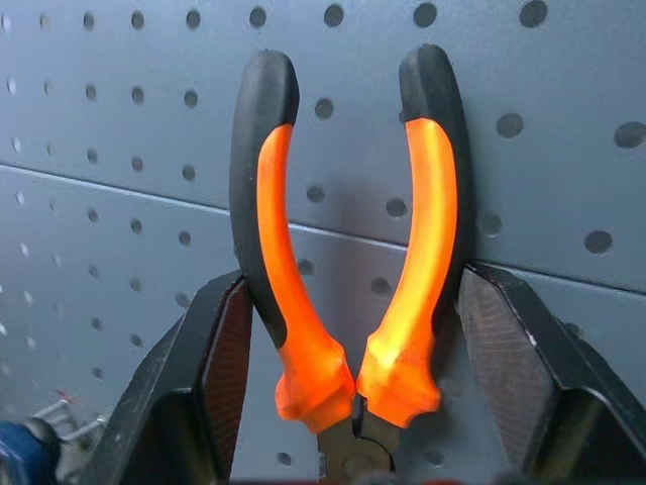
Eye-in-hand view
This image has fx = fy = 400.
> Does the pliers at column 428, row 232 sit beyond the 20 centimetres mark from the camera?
no
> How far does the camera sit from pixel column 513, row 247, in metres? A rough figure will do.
0.11 metres
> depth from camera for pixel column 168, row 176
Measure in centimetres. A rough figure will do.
15 centimetres
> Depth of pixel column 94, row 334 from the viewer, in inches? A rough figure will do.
7 inches
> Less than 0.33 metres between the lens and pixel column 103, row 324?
yes
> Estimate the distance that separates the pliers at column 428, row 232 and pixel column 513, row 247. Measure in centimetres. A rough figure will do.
3 centimetres
